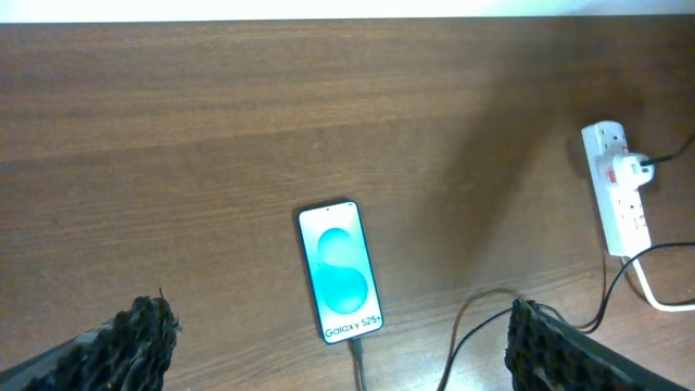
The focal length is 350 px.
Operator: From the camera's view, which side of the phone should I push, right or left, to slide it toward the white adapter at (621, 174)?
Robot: left
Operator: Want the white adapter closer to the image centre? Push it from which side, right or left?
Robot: right
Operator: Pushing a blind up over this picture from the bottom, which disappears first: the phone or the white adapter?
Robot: the phone
